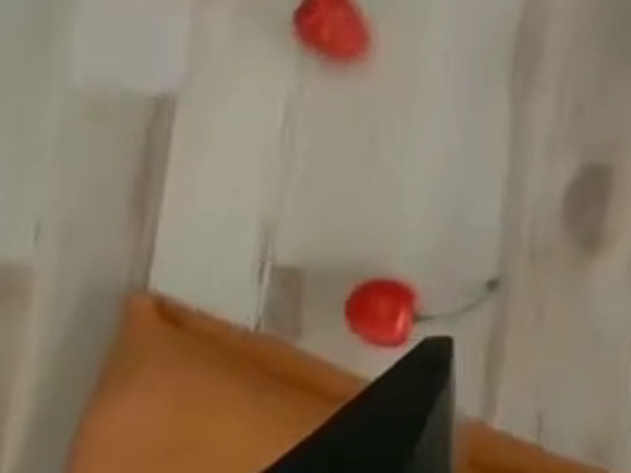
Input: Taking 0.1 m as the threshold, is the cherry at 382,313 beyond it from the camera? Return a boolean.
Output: True
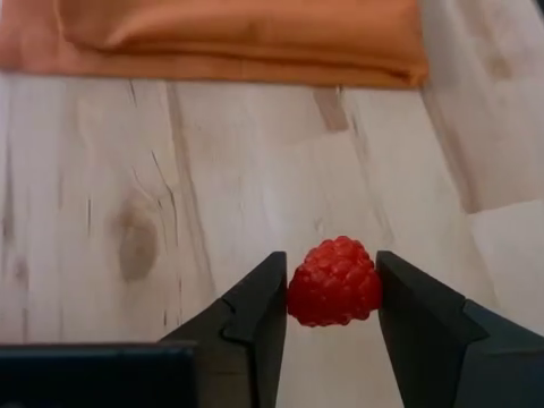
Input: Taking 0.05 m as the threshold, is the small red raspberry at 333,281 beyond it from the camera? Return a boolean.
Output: True
